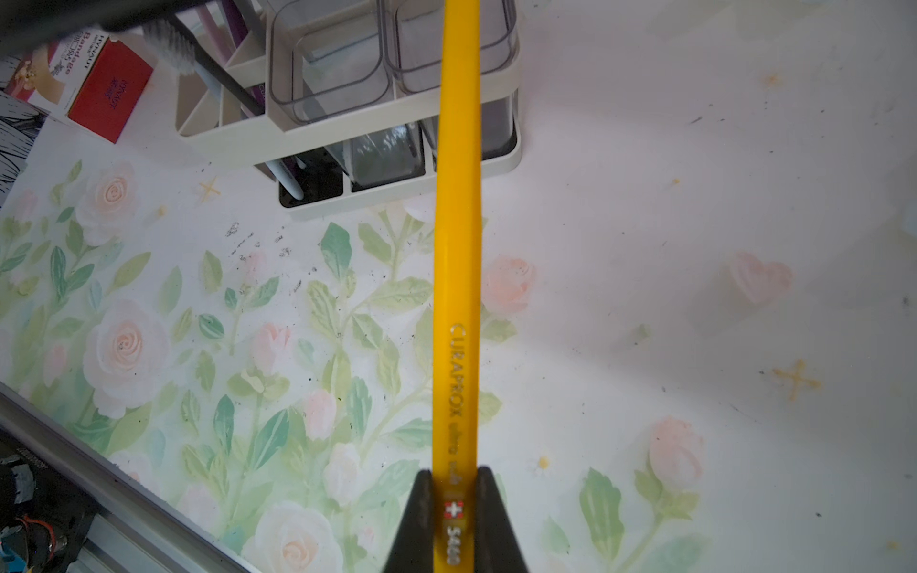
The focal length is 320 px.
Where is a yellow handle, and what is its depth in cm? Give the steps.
Location: (450, 412)
Endpoints: (433, 286), (480, 286)
Apparent size = 480 − 433 = 47 px
Real size ≈ 1.1 cm
Depth = focal length × real size ÷ apparent size = 320 × 1.1 ÷ 47 = 7.5 cm
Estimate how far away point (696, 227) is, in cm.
24.3
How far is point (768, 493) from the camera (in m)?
0.208
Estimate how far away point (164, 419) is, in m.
0.310
